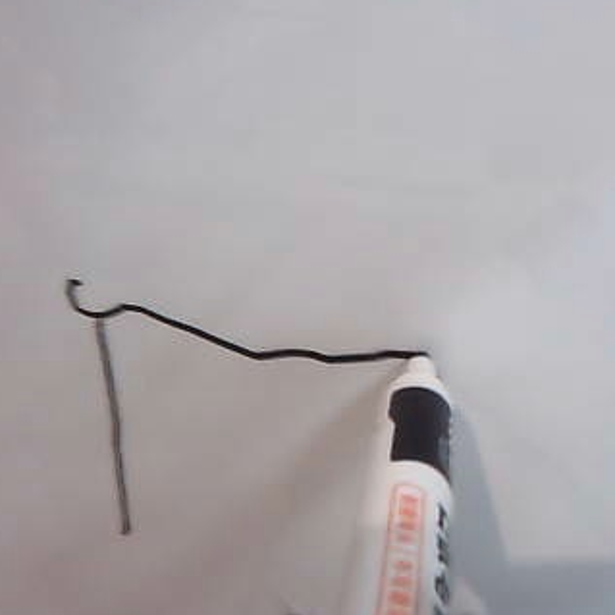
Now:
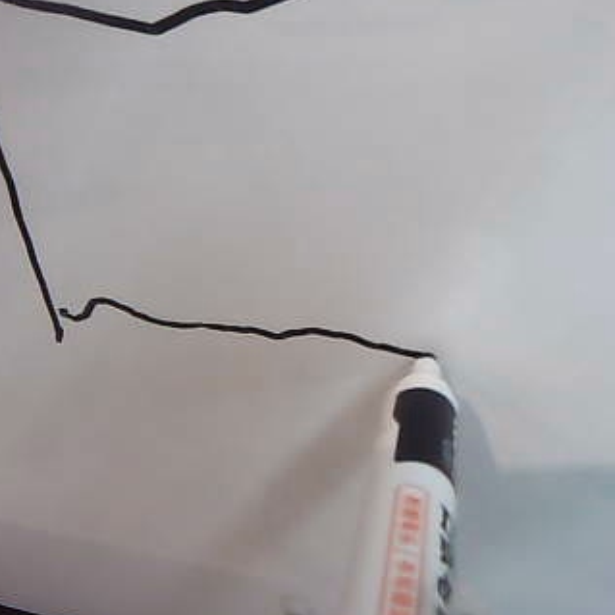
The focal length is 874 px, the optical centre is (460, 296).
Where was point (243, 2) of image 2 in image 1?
[329, 357]
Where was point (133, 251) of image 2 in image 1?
[205, 488]
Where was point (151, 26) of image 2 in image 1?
[256, 354]
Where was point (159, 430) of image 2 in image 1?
out of view
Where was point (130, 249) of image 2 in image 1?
[202, 486]
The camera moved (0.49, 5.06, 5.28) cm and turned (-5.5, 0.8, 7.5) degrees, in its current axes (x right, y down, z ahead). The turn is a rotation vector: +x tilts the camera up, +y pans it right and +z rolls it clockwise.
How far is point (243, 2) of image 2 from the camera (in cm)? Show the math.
Match in image 1: (329, 357)
Lens distortion: small
With the camera's turn undone = (329, 357) rotated by (5.5, -0.8, -7.5) degrees = (321, 291)
Disparity in y = 291 - 2 = 289 px
Pixels from centre = 291 - 296 = -5 px
Depth = (focal length × move down - pixels from centre × move ahead) / disparity = (874 × 5.06 - (-5) × 5.28) / 289 = (4422.44 - (-26.4)) / 289 = 4448.84 / 289 = 15.4 cm
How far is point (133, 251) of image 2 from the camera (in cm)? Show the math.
Match in image 1: (205, 488)
Lens distortion: small
With the camera's turn undone = (205, 488) rotated by (5.5, -0.8, -7.5) degrees = (218, 434)
Disparity in y = 434 - 251 = 183 px
Pixels from centre = 434 - 296 = 138 px
Depth = (focal length × move down - pixels from centre × move ahead) / disparity = (874 × 5.06 - 138 × 5.28) / 183 = (4422.44 - 728.64) / 183 = 3693.8 / 183 = 20.2 cm
